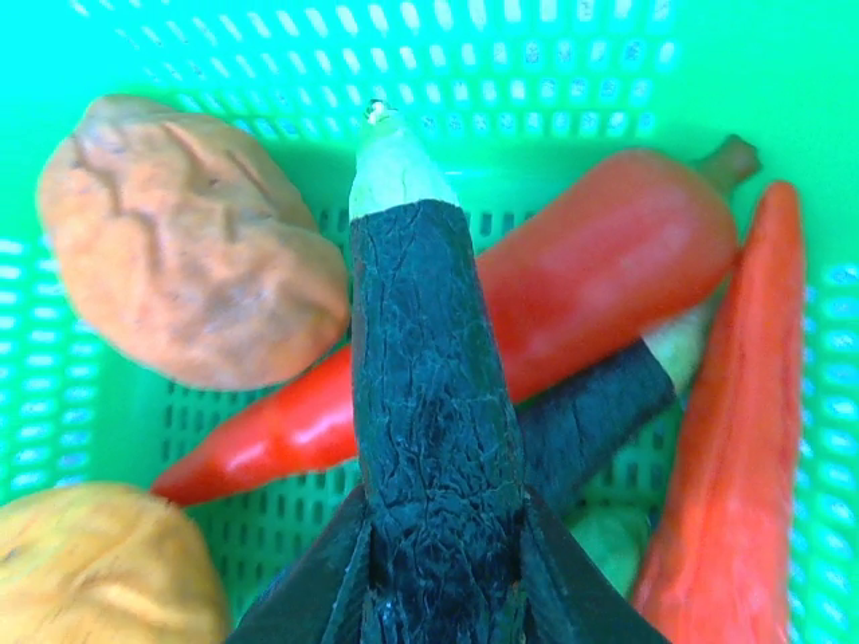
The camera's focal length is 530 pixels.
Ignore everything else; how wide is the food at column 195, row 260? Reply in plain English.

Maybe 81 mm.

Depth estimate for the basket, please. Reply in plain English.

That's 130 mm.

